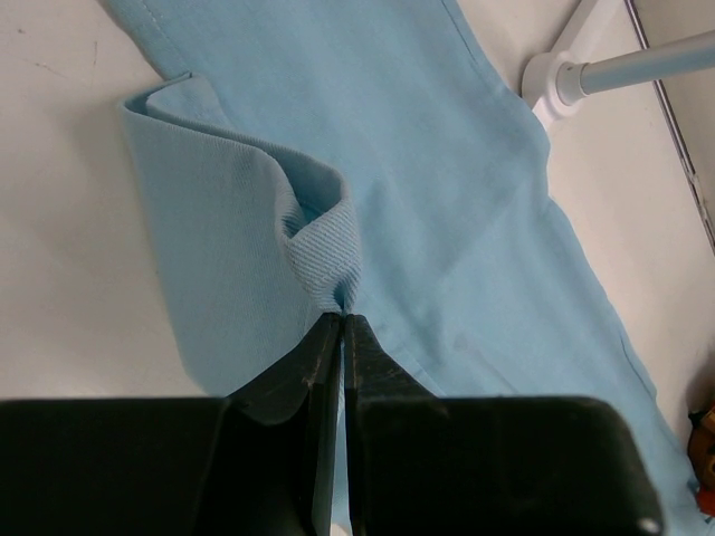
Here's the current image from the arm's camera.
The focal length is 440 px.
Which of these is closer to the viewer: the post at column 553, row 77 or the spot at pixel column 178, row 218? Answer in a sentence.
The spot at pixel column 178, row 218 is closer to the camera.

For this image, determine the depth of the spot at pixel column 284, row 412. Answer in a sentence.
The depth is 6.7 cm.

How far is the post at column 553, row 77 located from the spot at pixel column 254, row 56? Tell me briefly.
About 25.2 cm, straight-line.

Depth of the spot at pixel column 613, row 40 from the viewer? Tell me briefly.
Roughly 44.9 cm from the viewpoint.

Of the spot at pixel column 406, row 491 and the spot at pixel column 254, row 56, which one is farther from the camera? Tell me briefly.
The spot at pixel column 254, row 56, I'd say.

Can you tell if the spot at pixel column 425, row 248 is more than 75 cm away from the camera?
nope

depth of the spot at pixel column 531, row 306
Tell me briefly.
41.5 cm from the camera.

